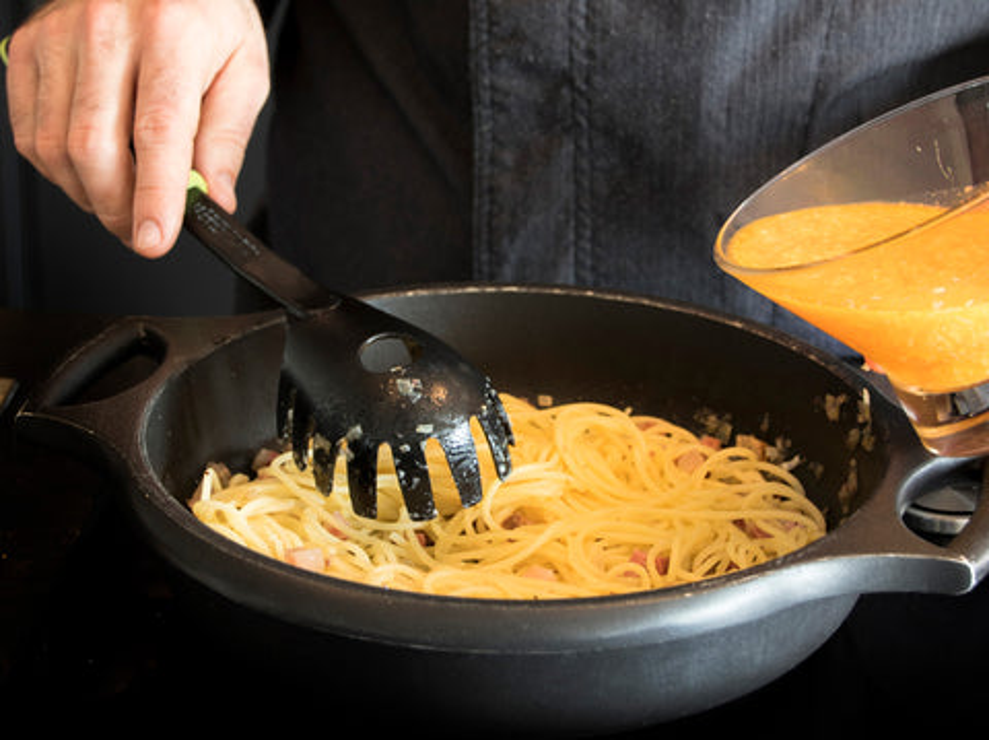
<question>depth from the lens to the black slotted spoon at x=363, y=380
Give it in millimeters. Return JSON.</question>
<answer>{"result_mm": 602}</answer>
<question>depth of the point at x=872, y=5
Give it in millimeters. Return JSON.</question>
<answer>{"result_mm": 713}</answer>
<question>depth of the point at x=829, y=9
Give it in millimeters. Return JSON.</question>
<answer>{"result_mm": 716}</answer>
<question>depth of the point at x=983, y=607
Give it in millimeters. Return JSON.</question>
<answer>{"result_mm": 595}</answer>
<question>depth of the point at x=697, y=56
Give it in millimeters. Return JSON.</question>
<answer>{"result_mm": 726}</answer>
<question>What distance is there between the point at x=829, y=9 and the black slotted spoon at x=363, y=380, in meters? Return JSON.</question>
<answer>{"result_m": 0.267}</answer>
